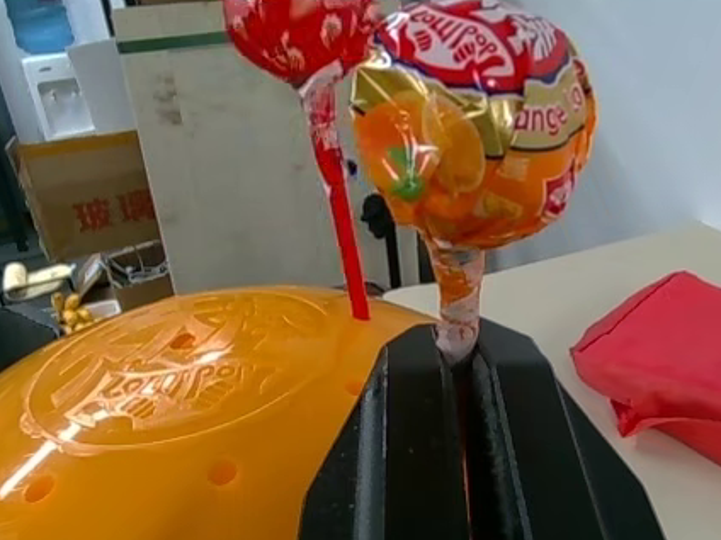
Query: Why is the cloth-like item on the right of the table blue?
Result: It isn't blue; it's red.
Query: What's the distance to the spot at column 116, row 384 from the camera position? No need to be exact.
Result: 0.13 m
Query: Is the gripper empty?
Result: No, it's holding a lollipop.
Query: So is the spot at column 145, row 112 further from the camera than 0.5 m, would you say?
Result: yep
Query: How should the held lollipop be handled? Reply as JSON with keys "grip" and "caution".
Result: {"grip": "hold it by the stick", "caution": "avoid squeezing the candy or tearing the wrapper"}
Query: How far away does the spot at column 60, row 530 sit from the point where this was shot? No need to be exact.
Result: 0.11 m
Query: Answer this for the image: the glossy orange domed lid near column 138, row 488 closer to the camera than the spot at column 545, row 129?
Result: nope
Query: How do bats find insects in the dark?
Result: Many bats use echolocation, making high-pitched calls and listening for the echoes.
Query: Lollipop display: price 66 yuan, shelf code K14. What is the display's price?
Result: 66 yuan.
